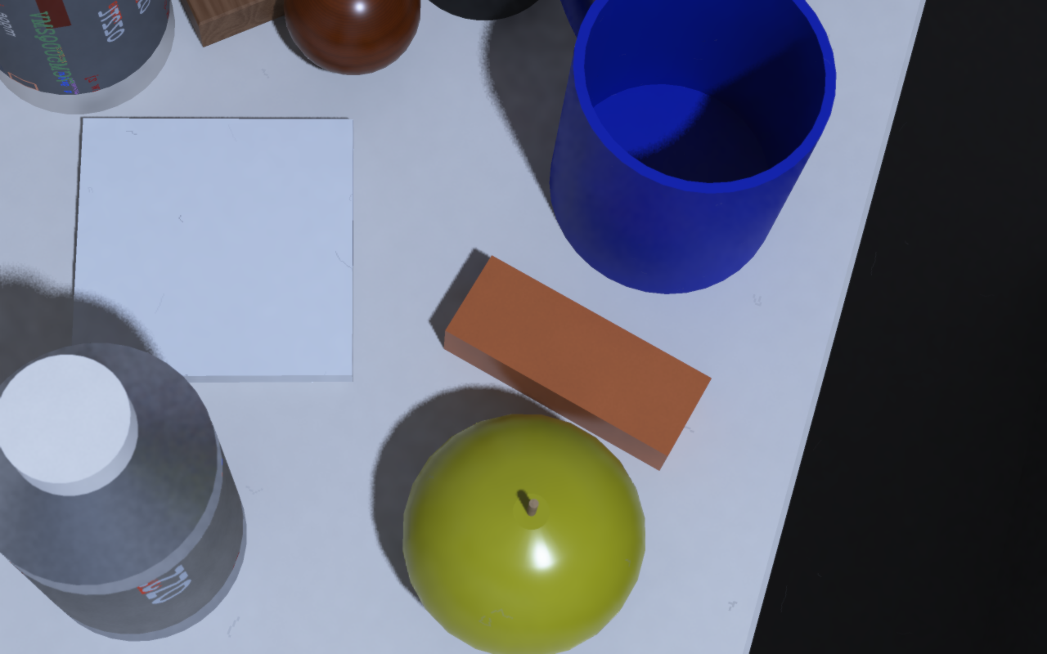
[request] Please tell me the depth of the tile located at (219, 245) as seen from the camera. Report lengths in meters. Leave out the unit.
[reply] 0.576
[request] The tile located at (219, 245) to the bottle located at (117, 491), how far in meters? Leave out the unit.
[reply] 0.151
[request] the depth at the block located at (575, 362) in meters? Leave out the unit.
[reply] 0.560
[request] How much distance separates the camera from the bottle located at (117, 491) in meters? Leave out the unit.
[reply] 0.440
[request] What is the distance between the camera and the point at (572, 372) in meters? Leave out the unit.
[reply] 0.559
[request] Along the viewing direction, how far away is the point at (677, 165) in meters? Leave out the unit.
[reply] 0.597
